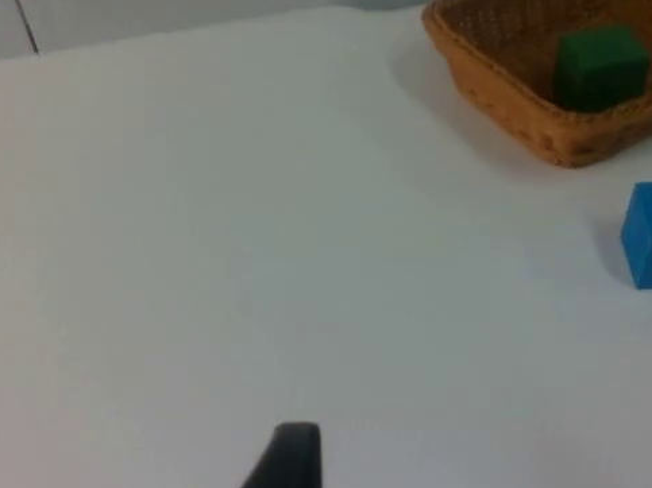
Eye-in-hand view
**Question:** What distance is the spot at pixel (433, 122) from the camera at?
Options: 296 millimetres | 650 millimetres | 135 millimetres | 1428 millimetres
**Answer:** 650 millimetres

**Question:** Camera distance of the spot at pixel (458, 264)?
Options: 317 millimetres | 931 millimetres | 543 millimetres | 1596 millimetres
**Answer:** 543 millimetres

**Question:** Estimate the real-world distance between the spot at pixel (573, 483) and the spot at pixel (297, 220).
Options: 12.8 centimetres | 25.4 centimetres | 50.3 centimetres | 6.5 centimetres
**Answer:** 25.4 centimetres

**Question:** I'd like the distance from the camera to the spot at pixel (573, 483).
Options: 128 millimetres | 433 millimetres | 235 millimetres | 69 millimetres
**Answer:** 433 millimetres

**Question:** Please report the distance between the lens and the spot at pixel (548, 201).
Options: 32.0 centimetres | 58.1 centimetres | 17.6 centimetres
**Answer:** 58.1 centimetres

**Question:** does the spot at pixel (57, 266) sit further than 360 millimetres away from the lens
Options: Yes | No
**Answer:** Yes

